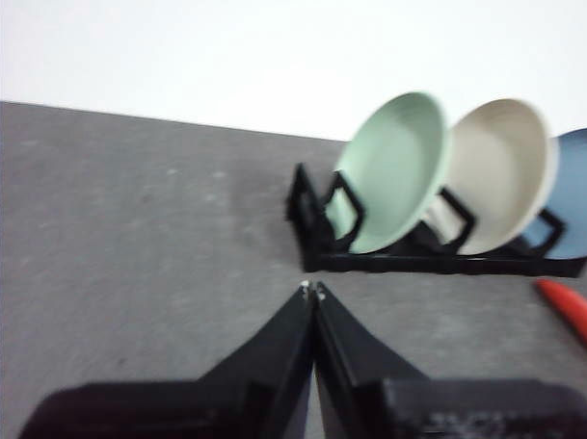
State the lateral offset of the green plate located at <394, 162> with respect to the gripper tips. Roughly is fine.
10 cm to the right
How far is it, along the gripper's heading, from the fingertips to the green plate located at <394, 162>? Roughly is fine.
approx. 40 cm
